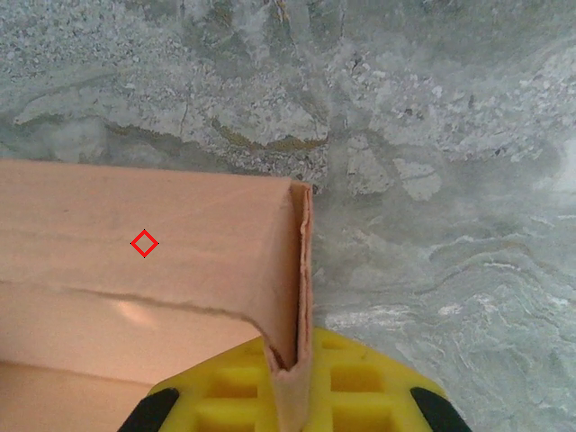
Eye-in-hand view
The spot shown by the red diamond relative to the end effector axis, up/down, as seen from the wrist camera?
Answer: up by 1.3 inches
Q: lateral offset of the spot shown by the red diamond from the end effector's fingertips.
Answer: left by 1.4 inches
